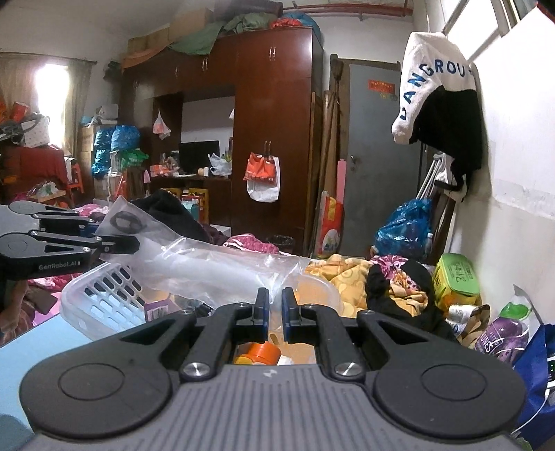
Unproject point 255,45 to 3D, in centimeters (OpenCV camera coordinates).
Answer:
(-18.5, -187.5, 210.0)

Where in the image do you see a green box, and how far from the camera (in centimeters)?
(456,278), 85.8 centimeters

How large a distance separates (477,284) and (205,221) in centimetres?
251.5

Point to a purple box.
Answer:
[158,309]

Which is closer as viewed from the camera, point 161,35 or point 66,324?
point 66,324

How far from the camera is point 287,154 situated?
7.645 ft

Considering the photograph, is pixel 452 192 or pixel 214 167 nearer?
pixel 452 192

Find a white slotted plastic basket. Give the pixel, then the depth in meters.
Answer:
(101,295), 0.248 meters

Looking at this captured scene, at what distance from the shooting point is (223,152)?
2967 mm

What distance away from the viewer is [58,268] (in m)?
0.142

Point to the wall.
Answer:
(511, 231)

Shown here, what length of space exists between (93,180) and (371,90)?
3.480m

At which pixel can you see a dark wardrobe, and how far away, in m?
[274,139], 2.331 m

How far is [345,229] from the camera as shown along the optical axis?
2611 millimetres

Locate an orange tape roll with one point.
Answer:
[258, 354]

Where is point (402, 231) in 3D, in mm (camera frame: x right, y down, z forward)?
(732, -2, 1345)

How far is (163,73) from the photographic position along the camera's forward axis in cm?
252.7

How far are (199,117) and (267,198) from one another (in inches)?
62.85

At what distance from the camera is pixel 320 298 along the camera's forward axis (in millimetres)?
279

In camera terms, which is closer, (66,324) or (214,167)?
(66,324)

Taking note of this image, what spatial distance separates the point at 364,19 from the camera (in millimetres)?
2099

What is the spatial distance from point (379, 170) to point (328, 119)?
730mm

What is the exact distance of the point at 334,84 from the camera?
8.009 feet
